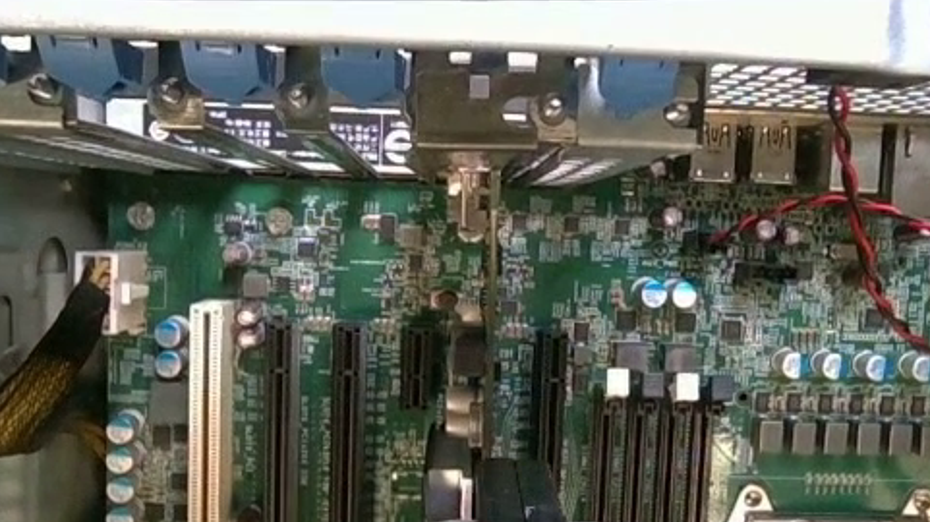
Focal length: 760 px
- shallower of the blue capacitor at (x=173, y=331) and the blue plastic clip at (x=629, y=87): blue plastic clip
